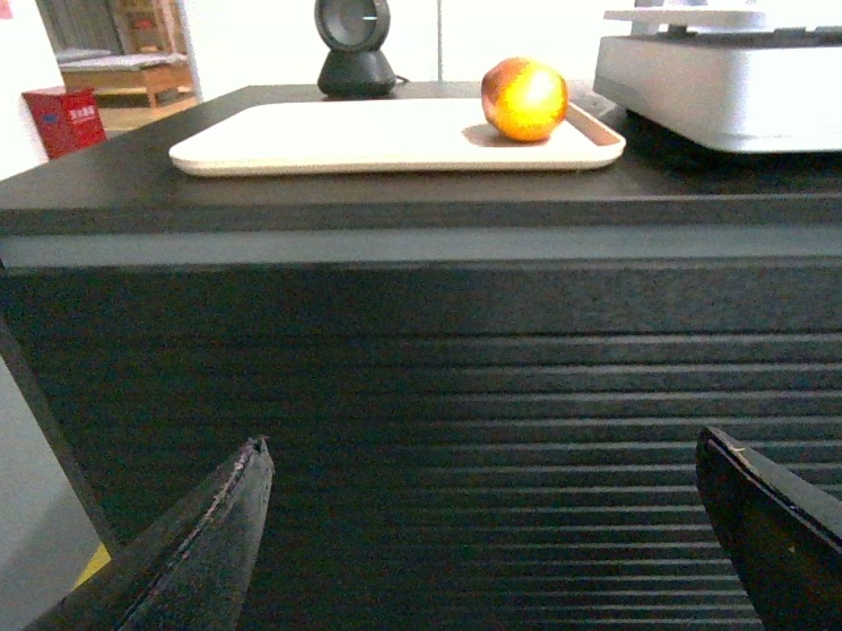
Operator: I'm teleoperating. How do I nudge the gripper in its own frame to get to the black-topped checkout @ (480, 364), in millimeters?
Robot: Right 24 millimeters, then down 124 millimeters, then forward 206 millimeters.
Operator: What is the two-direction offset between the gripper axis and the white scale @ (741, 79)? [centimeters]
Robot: Right 16.6 centimeters, then up 4.0 centimeters.
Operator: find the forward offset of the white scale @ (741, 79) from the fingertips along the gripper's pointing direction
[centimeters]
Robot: 24.9 centimeters.
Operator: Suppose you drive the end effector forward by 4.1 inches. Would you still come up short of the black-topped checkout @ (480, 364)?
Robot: Yes.
